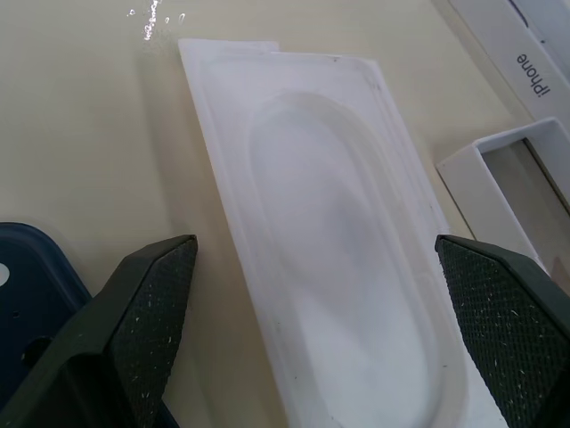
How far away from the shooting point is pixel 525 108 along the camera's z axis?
0.238 meters

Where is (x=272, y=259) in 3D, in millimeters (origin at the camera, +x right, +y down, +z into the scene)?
(-4, 14, 106)

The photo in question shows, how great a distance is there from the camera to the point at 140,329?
65 millimetres

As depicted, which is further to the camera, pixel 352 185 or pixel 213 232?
pixel 352 185

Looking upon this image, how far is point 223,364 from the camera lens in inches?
3.59

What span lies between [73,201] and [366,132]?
0.110 meters

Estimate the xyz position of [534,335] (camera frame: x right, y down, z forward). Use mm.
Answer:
(45, 22, 62)

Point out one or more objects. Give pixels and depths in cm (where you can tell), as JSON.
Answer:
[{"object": "white box", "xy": [500, 169]}, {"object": "lid", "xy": [525, 53], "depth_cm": 23.2}]

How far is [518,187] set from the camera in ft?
0.635

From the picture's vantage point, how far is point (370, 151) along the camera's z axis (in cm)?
14.5

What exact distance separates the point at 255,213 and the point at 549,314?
0.076 metres

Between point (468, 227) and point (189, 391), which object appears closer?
point (189, 391)

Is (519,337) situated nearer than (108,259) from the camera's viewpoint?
Yes

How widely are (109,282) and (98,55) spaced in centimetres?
8.7

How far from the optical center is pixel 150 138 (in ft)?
0.371

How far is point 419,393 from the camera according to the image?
0.113 m

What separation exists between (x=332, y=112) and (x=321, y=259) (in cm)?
6.3

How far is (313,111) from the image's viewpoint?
0.140 m
